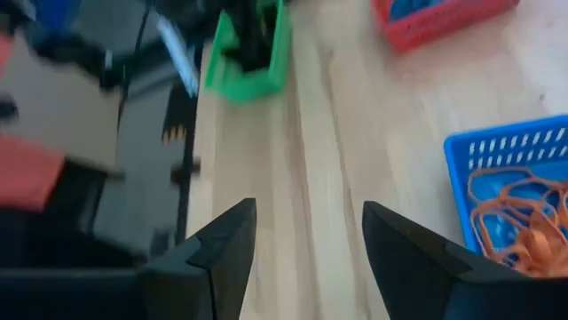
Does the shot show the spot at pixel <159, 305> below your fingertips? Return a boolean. true
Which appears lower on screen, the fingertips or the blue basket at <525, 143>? the fingertips
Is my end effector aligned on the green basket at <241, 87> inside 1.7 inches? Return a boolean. false
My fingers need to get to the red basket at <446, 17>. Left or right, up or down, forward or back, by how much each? right by 6.3 inches / up by 3.7 inches / forward by 9.5 inches
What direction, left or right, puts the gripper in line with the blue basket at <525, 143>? right
